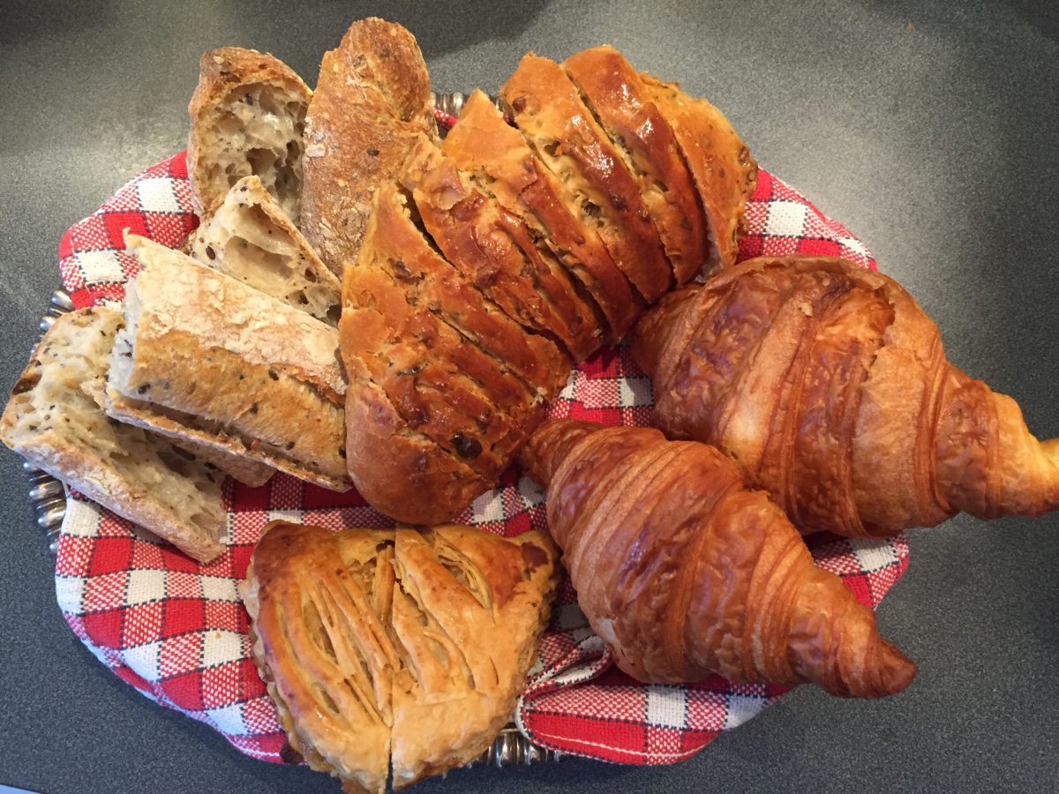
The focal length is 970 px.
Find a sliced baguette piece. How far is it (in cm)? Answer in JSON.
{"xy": [360, 131], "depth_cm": 41.2}
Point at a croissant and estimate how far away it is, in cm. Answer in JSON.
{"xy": [699, 568], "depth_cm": 36.7}
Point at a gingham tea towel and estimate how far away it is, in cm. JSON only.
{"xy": [207, 616], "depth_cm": 40.4}
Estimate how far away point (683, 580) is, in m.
0.367
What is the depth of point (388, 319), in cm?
37.9
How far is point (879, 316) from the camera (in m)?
0.385
